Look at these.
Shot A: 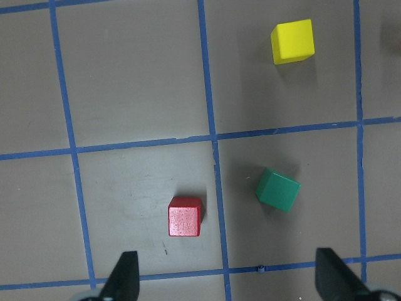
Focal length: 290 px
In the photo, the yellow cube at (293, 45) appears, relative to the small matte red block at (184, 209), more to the right.
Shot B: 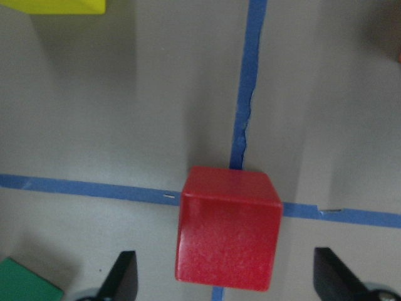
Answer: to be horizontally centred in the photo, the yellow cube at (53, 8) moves right.
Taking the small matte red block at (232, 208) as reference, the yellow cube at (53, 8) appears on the left side in the photo.
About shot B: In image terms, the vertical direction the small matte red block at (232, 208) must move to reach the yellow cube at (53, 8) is up.
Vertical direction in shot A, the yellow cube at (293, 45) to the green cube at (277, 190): down.
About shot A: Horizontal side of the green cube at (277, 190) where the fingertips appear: left
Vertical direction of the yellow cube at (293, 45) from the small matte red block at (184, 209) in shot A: up
